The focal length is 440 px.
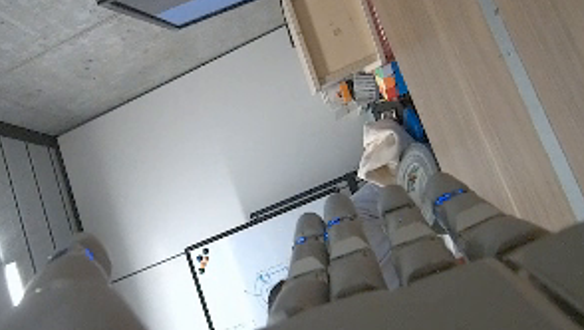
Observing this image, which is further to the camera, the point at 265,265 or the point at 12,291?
the point at 265,265

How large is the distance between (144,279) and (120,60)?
3.648 feet

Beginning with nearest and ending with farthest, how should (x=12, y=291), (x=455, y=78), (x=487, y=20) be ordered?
(x=487, y=20)
(x=455, y=78)
(x=12, y=291)

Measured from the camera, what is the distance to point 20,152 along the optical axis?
2.169 meters

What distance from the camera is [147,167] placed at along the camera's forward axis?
8.125ft

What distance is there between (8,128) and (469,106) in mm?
2394

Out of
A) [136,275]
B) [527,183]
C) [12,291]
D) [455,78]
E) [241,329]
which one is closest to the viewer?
[527,183]

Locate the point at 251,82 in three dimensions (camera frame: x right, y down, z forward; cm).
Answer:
(-24.6, -42.7, 250.4)

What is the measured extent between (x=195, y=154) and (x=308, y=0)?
189.0 centimetres

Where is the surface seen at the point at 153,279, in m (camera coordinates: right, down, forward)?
(-0.789, 0.595, 2.386)

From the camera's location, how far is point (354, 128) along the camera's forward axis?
96.36 inches

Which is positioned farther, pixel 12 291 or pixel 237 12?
pixel 237 12

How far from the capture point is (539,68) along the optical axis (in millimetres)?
285

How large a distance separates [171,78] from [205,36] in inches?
15.52

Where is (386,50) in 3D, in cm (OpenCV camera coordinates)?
(13.6, -15.7, 69.5)

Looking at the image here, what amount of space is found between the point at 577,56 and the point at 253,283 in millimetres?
1933

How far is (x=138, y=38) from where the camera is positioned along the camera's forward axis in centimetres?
197.5

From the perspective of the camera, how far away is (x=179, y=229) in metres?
2.419

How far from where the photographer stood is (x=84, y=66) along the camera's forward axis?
1973 millimetres

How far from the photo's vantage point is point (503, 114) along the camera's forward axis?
0.352 metres

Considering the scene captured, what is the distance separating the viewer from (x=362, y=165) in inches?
32.90

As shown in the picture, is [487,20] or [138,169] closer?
[487,20]

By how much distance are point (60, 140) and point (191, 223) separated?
96.1 cm
